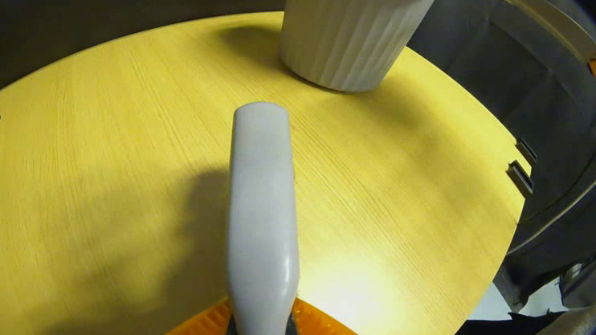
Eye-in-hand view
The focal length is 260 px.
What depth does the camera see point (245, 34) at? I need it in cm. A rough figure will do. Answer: 38 cm.
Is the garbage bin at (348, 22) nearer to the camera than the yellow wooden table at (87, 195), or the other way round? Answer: The yellow wooden table.
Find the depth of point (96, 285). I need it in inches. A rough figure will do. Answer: 5 in.
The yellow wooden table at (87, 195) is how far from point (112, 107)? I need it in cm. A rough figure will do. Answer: 12 cm.
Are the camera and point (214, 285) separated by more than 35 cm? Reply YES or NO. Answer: NO.
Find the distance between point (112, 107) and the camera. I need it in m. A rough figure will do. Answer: 0.22 m.
